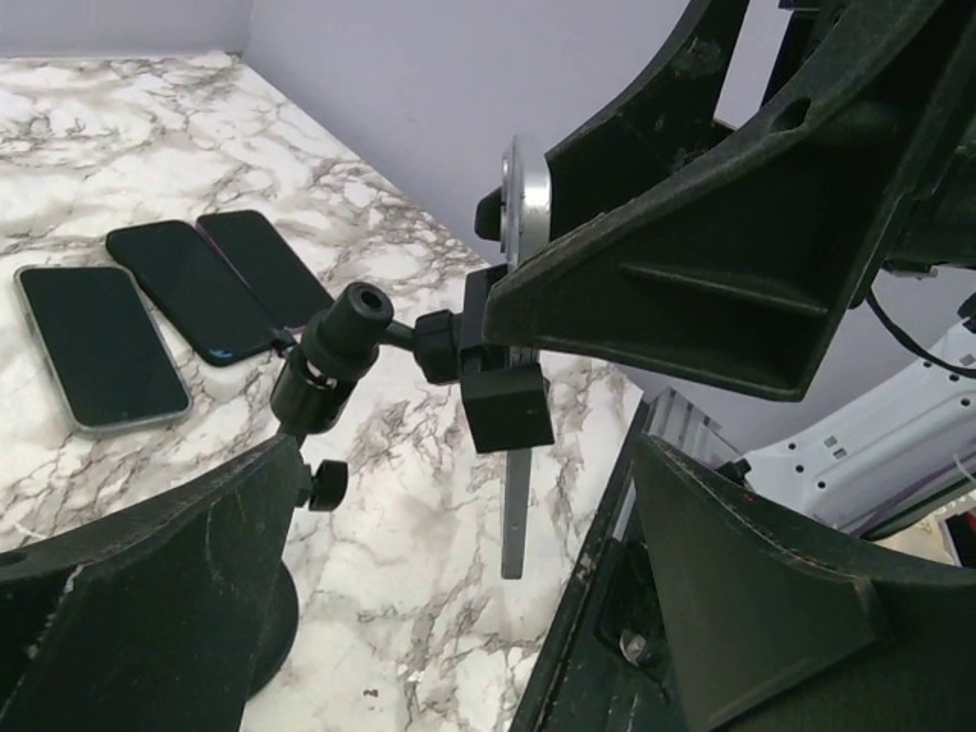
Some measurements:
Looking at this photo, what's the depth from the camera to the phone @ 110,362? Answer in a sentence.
The range from the camera to the phone @ 110,362 is 408 mm.
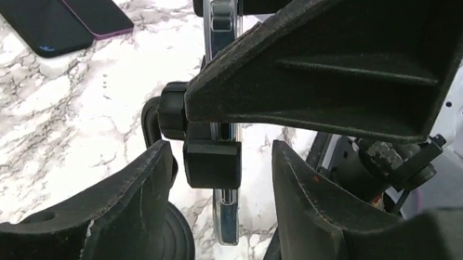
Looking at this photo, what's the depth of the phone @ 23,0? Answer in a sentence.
The range from the camera to the phone @ 23,0 is 454 mm.
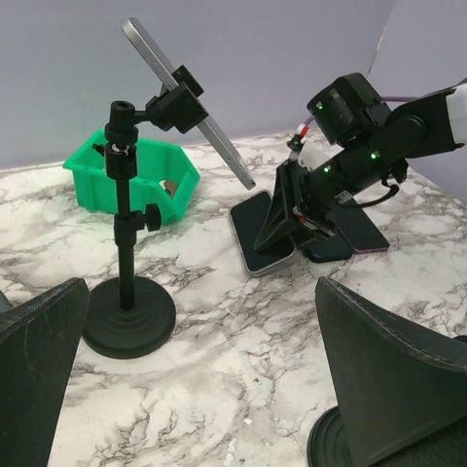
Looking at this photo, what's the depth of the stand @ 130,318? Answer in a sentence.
The range from the camera to the stand @ 130,318 is 433 mm.
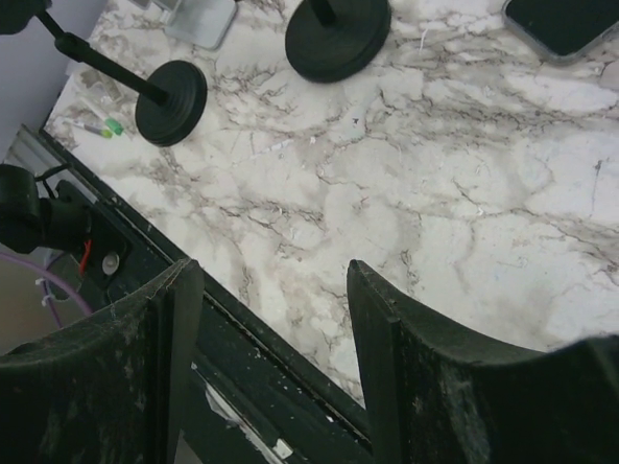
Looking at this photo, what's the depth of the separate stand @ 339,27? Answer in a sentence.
The range from the camera to the separate stand @ 339,27 is 400 mm.
